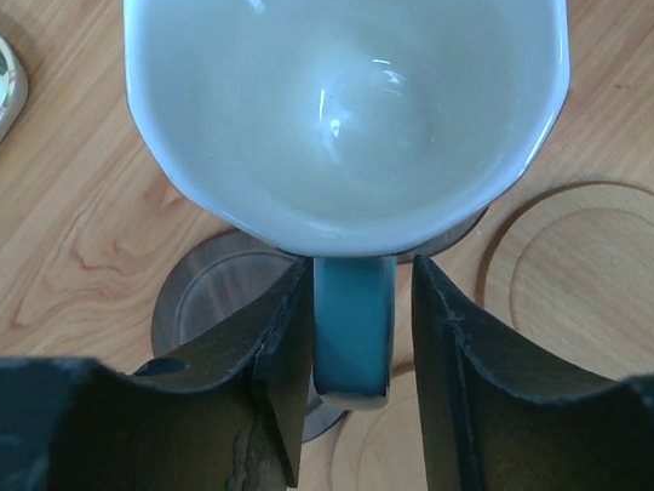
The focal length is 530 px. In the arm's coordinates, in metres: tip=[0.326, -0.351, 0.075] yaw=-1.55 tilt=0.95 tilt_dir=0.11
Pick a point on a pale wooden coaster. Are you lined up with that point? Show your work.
Pale wooden coaster: pixel (602, 285)
Spot straight below the gripper: (362, 266)
Error right in the picture ≈ 0.087 m
Error up in the picture ≈ -0.009 m
Picture right, in the arm's axes = (cos(yaw), sin(yaw)) = (cos(-1.55), sin(-1.55)) = (0.021, -1.000)
Picture up, in the arm's axes = (-sin(yaw), cos(yaw)) = (1.000, 0.021)
Move = error right × picture right + error up × picture up = 0.087 × (0.021, -1.000) + (-0.009) × (1.000, 0.021) = (-0.007, -0.087) m
Goal = tip + move = (0.326, -0.351) + (-0.007, -0.087) = (0.319, -0.438) m
Length of the move = √((-0.007)² + (-0.087)²) = 0.087 m
Lined up (within 0.02 m)? 0.087 ≥ 0.02, so no
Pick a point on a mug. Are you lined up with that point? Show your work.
Mug: pixel (345, 33)
Spot straight below the gripper: (362, 266)
Error right in the picture ≈ -0.001 m
Error up in the picture ≈ 0.055 m
Picture right, in the arm's axes = (cos(yaw), sin(yaw)) = (cos(-1.55), sin(-1.55)) = (0.021, -1.000)
Picture up, in the arm's axes = (-sin(yaw), cos(yaw)) = (1.000, 0.021)
Move = error right × picture right + error up × picture up = -0.001 × (0.021, -1.000) + 0.055 × (1.000, 0.021) = (0.055, 0.002) m
Goal = tip + move = (0.326, -0.351) + (0.055, 0.002) = (0.381, -0.349) m
Length of the move = √(0.055² + 0.002²) = 0.055 m
Lined up (within 0.02 m)? 0.055 ≥ 0.02, so no
